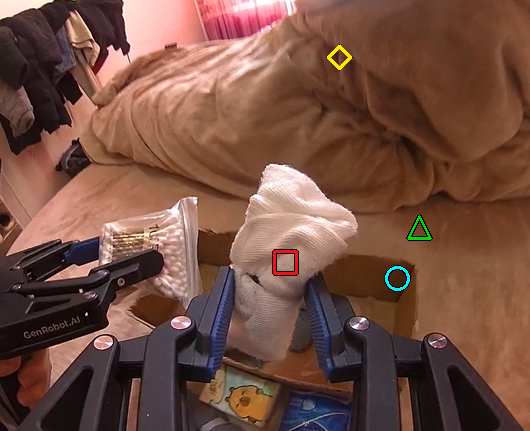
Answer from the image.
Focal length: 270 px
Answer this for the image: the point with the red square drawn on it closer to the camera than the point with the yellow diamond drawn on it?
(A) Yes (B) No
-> A
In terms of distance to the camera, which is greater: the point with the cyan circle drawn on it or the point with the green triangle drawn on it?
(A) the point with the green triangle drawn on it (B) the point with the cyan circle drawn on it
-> A
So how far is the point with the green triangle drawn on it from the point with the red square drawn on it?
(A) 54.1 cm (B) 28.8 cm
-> B
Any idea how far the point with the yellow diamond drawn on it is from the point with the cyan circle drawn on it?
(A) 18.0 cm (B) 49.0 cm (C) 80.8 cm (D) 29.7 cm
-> D
